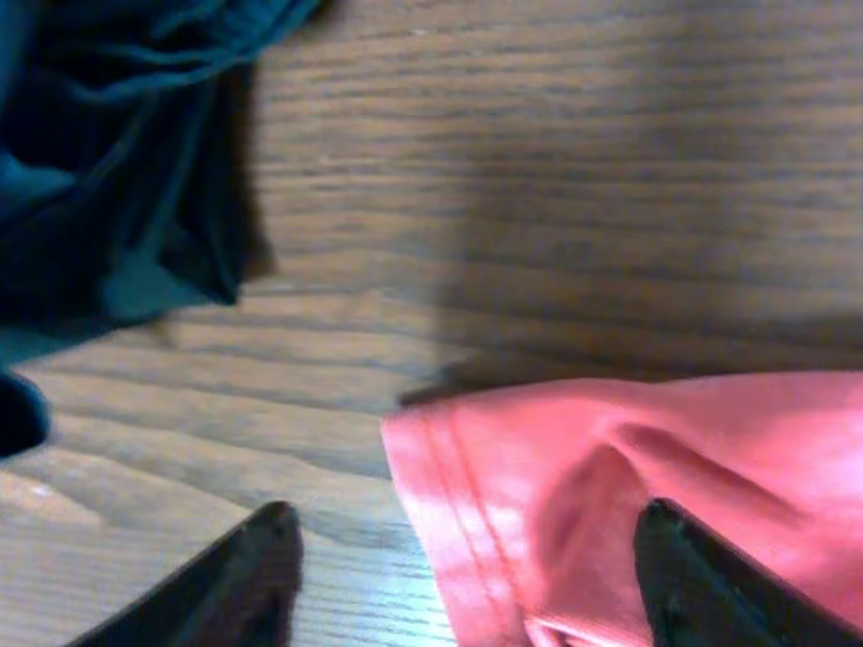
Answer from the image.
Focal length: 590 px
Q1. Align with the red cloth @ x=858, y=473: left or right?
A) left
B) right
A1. B

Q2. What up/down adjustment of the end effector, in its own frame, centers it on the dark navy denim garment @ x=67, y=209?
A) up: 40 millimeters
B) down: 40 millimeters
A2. A

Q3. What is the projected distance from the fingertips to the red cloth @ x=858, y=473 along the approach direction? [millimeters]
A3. 26 millimeters

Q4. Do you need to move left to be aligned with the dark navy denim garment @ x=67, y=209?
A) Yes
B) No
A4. A

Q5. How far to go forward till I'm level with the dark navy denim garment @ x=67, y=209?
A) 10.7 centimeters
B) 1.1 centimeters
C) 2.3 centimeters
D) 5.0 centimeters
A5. D

